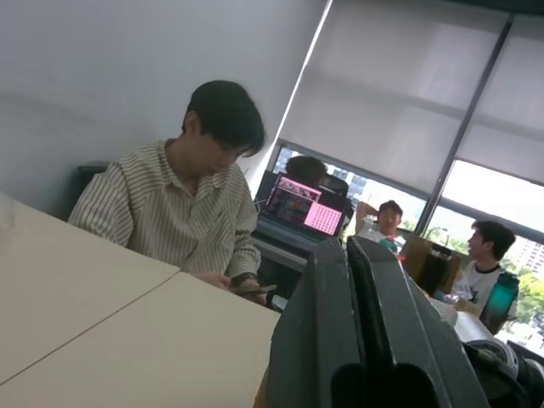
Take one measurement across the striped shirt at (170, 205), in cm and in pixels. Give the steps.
Real size ~ 45.8 cm
Edge pixels: (92, 180), (252, 231)
Size in the image = sqrt((252 - 92)**2 + (231 - 180)**2) = 168 px
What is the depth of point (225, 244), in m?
1.06
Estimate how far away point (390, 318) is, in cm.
6.3
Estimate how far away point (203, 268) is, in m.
1.01
